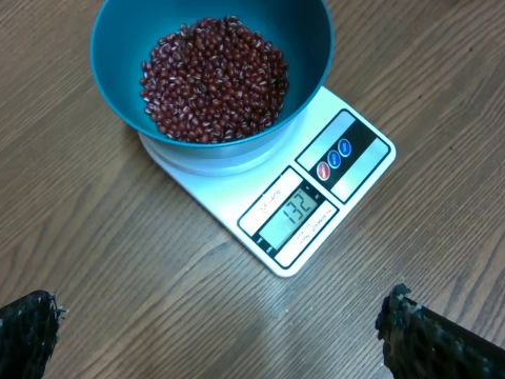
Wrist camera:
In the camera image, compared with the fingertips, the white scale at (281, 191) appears higher.
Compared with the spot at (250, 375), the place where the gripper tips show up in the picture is higher.
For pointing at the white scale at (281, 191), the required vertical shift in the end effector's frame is down.
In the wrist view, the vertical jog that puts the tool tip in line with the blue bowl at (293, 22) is 7.3 centimeters up.
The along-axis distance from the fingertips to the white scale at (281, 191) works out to 18.2 centimeters.
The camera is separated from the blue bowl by 27.2 centimeters.
